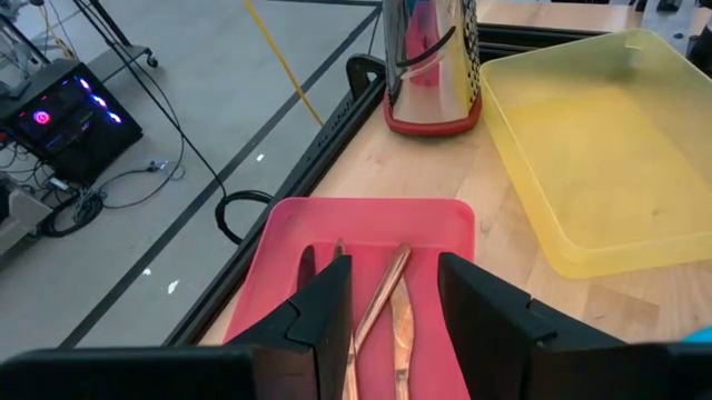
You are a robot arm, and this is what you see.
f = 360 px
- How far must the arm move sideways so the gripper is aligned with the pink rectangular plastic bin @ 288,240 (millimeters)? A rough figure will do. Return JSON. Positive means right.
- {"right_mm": -84}
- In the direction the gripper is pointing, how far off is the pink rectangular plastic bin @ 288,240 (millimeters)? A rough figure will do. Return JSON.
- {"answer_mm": 243}
